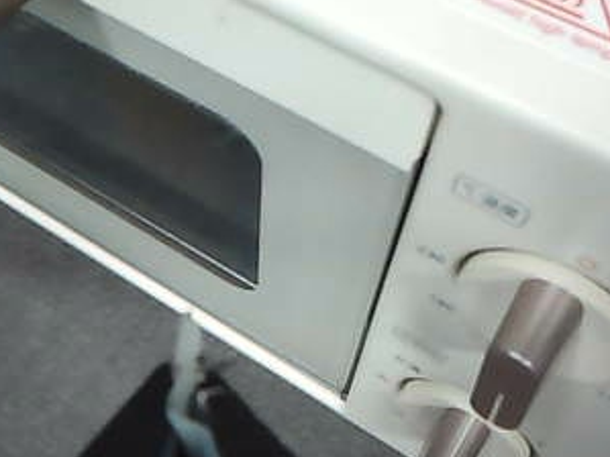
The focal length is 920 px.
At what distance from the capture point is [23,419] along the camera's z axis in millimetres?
312

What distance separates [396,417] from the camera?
0.868 ft

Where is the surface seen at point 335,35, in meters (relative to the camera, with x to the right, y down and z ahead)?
(0.005, -0.032, 0.152)

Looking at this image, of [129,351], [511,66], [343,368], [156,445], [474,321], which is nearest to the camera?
[156,445]

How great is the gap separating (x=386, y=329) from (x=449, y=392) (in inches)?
0.88

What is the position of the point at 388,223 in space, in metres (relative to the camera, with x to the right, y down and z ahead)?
(0.017, -0.001, 0.189)

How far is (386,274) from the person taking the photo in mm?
208

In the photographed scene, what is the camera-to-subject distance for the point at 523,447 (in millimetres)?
232

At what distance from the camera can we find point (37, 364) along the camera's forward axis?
322 millimetres

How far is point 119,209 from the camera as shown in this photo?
0.27m

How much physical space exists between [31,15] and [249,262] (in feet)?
0.28

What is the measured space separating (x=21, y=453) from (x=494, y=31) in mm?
229

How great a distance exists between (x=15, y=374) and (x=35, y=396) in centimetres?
1.1

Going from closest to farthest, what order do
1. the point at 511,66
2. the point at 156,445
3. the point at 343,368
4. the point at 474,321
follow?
1. the point at 156,445
2. the point at 511,66
3. the point at 474,321
4. the point at 343,368

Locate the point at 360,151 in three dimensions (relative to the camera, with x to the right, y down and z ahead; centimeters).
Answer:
(1.0, -1.4, 17.4)

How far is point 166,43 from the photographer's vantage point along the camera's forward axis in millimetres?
180

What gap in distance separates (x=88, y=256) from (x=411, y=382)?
0.432 ft

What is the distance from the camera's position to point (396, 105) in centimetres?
15.7

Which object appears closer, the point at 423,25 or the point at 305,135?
the point at 423,25

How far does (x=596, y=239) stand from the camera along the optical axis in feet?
0.51

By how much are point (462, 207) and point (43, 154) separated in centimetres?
15.2

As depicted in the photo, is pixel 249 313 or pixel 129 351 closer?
pixel 249 313

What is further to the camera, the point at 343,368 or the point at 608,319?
the point at 343,368
